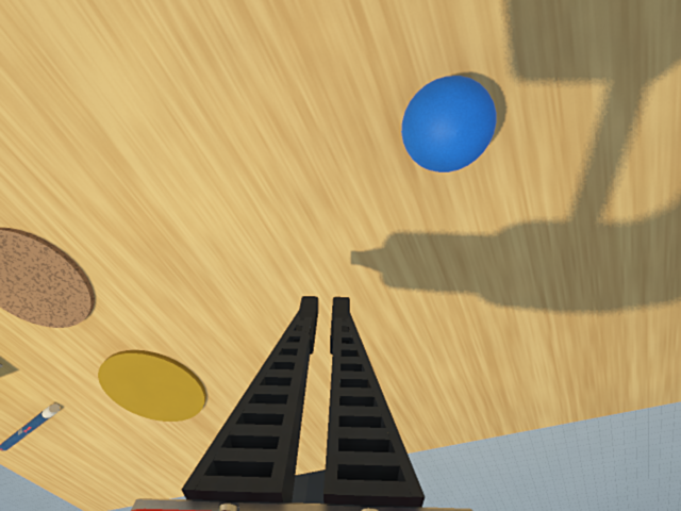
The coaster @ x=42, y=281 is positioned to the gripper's left.
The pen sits 14.8 inches from the gripper's fingertips.
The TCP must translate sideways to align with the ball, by 2.0 inches right.
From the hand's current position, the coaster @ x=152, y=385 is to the left.
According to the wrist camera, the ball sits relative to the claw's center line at 3.5 inches up.
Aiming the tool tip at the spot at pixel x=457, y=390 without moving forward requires 4.3 inches right and 5.2 inches down.
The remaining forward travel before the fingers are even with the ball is 0.3 inches.
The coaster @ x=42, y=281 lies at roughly 9.0 inches from the camera.
